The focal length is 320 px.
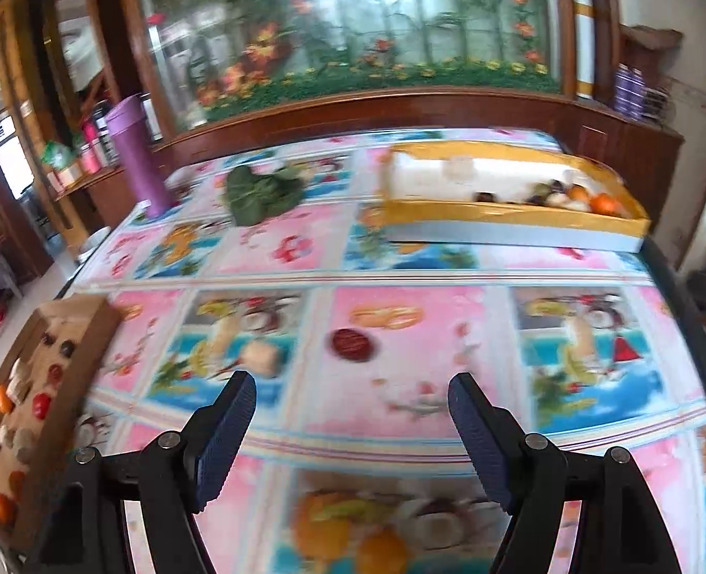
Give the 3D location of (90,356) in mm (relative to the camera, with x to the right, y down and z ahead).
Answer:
(-267, 70, 237)

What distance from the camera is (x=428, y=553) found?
0.120 metres

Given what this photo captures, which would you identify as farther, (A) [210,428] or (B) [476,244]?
(B) [476,244]

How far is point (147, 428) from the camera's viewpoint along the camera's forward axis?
19.4 cm

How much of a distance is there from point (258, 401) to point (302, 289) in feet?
0.364

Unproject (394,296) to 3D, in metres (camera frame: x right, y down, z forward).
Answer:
(0.034, 0.007, 0.260)

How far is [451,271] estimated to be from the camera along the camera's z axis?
270 mm

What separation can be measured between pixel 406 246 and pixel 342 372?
0.145 m

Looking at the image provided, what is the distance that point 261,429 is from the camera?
0.190m

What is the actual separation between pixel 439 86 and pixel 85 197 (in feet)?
7.292

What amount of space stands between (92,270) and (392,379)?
1.670 feet

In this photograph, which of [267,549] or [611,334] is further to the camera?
[611,334]

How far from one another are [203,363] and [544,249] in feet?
1.086

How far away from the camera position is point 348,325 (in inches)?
9.62

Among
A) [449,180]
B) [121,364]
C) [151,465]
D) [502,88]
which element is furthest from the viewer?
[502,88]

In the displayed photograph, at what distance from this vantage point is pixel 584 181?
335mm

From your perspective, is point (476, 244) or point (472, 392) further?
point (476, 244)

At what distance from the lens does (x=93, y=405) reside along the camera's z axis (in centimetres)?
21.1

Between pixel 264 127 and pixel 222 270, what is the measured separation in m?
1.104

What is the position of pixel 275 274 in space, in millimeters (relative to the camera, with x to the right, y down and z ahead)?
(-75, -12, 303)

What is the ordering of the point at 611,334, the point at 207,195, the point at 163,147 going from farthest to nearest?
1. the point at 163,147
2. the point at 207,195
3. the point at 611,334

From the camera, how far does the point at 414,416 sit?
0.183 metres

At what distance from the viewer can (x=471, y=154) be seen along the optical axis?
391 mm
